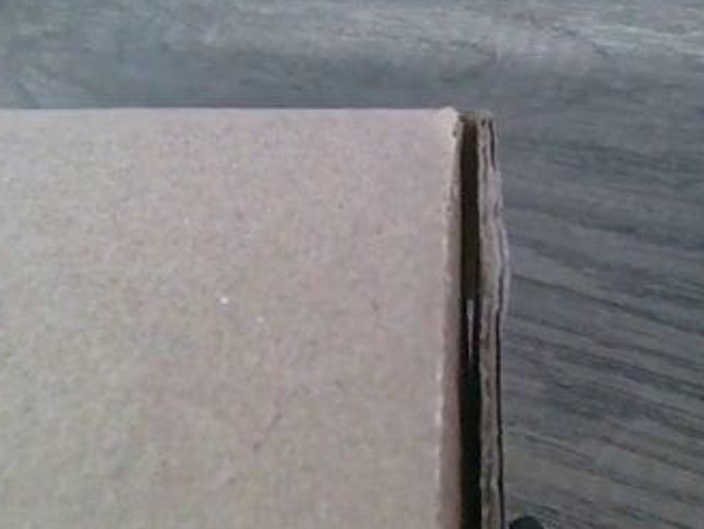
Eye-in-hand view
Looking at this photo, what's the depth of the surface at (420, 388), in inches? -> The depth is 2.2 inches.
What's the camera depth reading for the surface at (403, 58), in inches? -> Its depth is about 9.7 inches.
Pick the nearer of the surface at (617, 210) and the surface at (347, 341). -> The surface at (347, 341) is closer.
